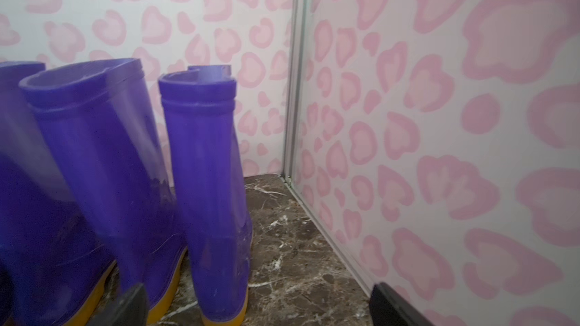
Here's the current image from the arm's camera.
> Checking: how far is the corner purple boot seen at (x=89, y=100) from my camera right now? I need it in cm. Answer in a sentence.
From where the picture was taken, the corner purple boot seen at (x=89, y=100) is about 15.5 cm away.
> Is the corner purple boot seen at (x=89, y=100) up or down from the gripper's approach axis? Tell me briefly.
Go up.
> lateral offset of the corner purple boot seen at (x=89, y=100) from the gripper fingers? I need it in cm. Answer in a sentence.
Measured sideways from the fingers, the position of the corner purple boot seen at (x=89, y=100) is 11.4 cm left.
